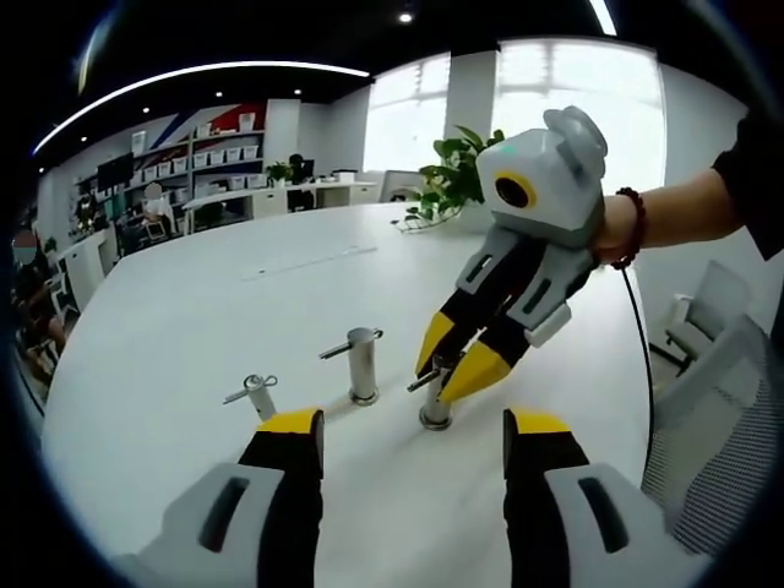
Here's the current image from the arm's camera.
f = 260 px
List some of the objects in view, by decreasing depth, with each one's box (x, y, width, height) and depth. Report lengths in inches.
white storage bin: [246, 174, 21, 15], 153.3 in
white storage bin: [230, 176, 15, 15], 146.9 in
white storage bin: [243, 145, 15, 15], 145.2 in
white storage bin: [225, 147, 18, 16], 137.0 in
white storage bin: [239, 113, 16, 19], 133.2 in
white storage bin: [209, 149, 15, 16], 127.8 in
green potted plant: [266, 162, 26, 25], 108.7 in
white desk: [183, 181, 193, 54], 93.5 in
green potted plant: [403, 125, 102, 105], 29.1 in

